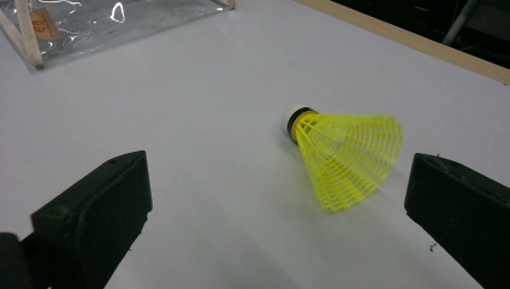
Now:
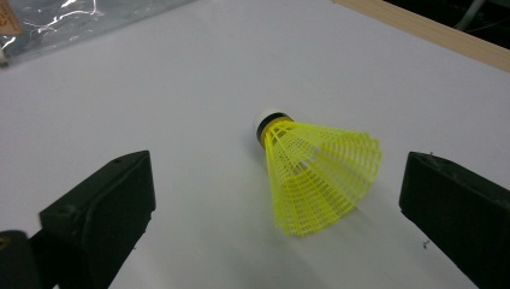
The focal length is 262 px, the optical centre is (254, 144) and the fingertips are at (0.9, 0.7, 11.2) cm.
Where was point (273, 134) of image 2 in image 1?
[304, 125]
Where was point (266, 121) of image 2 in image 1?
[295, 115]
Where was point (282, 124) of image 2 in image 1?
[312, 116]
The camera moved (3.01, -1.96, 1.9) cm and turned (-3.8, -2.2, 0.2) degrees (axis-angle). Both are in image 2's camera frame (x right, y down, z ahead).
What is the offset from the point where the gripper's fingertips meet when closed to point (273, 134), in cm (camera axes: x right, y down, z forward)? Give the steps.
In image 1: (304, 125)
Lens distortion: small
Corrected for the turn = (304, 125) rotated by (3.8, 2.2, -0.2) degrees = (315, 107)
Parallax in x = 315 - 273 = 42 px
Pixels from centre = 315 - 254 = 61 px
Depth = (focal length * move right - pixels from centre * move ahead) / parallax = (262 * 3.01 - 61 * 1.9) / 42 = (788.62 - 115.9) / 42 = 672.72 / 42 = 16.0 cm
Right of the camera = (x - centre x) * depth / focal length = (273 - 254) * 16.0 / 262 = 1.2 cm
Down from the camera = (y - centre y) * depth / focal length = (134 - 144) * 16.0 / 262 = -0.6 cm
From the fingertips = (right, down, depth) - fingertips = (1.2, -0.6, 16.0) - (0.9, 0.7, 11.2) = (0.3, -1.3, 4.8) cm
Between the fingers? no
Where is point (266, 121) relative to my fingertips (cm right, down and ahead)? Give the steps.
In image 1: (295, 115)
Lens distortion: small
Corrected for the turn = (295, 115) rotated by (3.8, 2.2, -0.2) degrees = (306, 97)
Parallax in x = 306 - 266 = 40 px
Pixels from centre = 306 - 254 = 52 px
Depth = (focal length * move right - pixels from centre * move ahead) / parallax = (262 * 3.01 - 52 * 1.9) / 40 = (788.62 - 98.8) / 40 = 689.82 / 40 = 17.2 cm
Right of the camera = (x - centre x) * depth / focal length = (266 - 254) * 17.2 / 262 = 0.8 cm
Down from the camera = (y - centre y) * depth / focal length = (121 - 144) * 17.2 / 262 = -1.5 cm
From the fingertips = (right, down, depth) - fingertips = (0.8, -1.5, 17.2) - (0.9, 0.7, 11.2) = (-0.1, -2.2, 6.0) cm
Between the fingers? no
